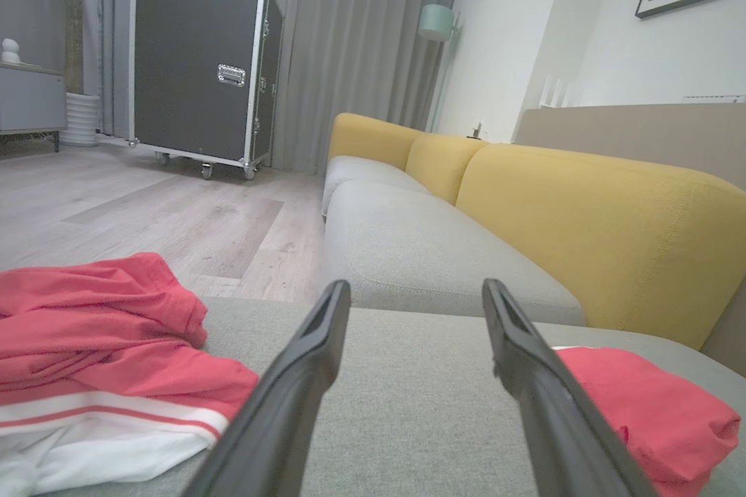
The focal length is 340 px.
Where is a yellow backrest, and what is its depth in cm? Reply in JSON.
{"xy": [639, 230], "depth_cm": 72.6}
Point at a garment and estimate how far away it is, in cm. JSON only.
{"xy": [105, 401], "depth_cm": 19.4}
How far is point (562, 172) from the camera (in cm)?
100.7
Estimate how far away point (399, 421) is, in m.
0.26
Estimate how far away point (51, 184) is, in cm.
150.3
